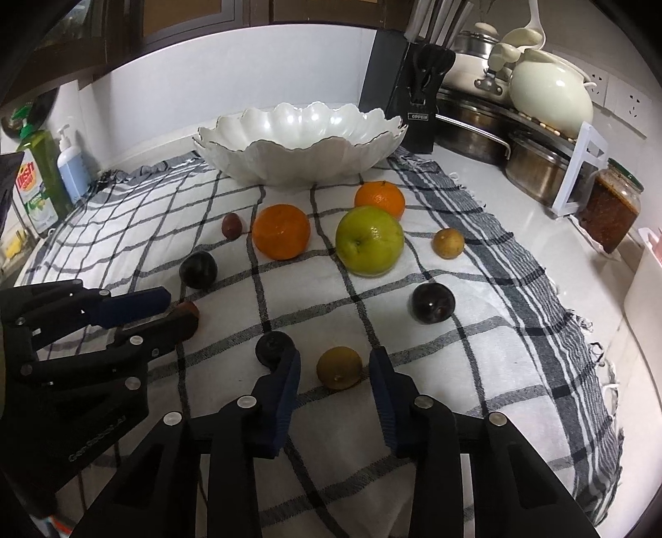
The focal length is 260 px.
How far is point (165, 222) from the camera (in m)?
0.235
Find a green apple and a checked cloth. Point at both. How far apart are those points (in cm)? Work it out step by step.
Green apple: pixel (368, 236), depth ≈ 15.6 cm
Checked cloth: pixel (511, 351), depth ≈ 13.7 cm
Offset across the image ≈ 12.3 cm
Depth offset = 15.6 − 13.7 = 1.9 cm
Straight-line distance = √(offset across the image² + depth offset²) = √(12.3² + 1.9²) = 12.4 cm
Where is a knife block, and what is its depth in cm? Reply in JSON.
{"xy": [389, 85], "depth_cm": 30.1}
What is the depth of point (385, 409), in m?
0.081
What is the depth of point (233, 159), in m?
0.217
